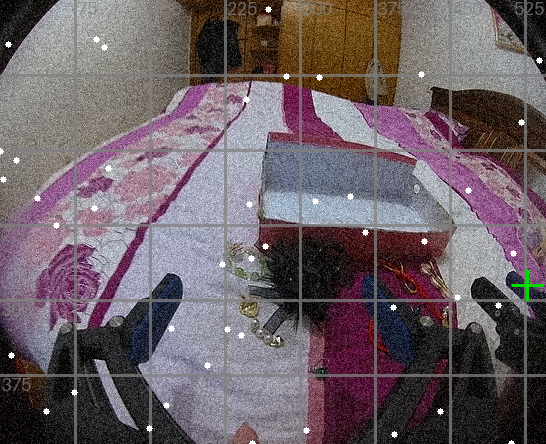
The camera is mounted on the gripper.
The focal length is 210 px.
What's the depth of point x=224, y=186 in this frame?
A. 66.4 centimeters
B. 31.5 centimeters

B. 31.5 centimeters

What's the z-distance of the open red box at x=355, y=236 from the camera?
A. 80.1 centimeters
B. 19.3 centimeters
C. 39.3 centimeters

B. 19.3 centimeters

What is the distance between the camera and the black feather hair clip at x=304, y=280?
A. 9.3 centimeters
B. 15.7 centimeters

B. 15.7 centimeters

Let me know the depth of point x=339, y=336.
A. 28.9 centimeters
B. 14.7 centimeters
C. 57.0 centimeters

B. 14.7 centimeters

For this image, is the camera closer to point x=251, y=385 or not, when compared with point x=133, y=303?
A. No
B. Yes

B. Yes

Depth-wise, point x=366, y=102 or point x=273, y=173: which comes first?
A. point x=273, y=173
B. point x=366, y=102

A. point x=273, y=173

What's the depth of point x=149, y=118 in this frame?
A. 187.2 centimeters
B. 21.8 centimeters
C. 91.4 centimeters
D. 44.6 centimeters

A. 187.2 centimeters

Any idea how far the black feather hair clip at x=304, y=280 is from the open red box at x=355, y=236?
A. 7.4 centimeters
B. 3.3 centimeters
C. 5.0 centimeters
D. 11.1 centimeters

A. 7.4 centimeters

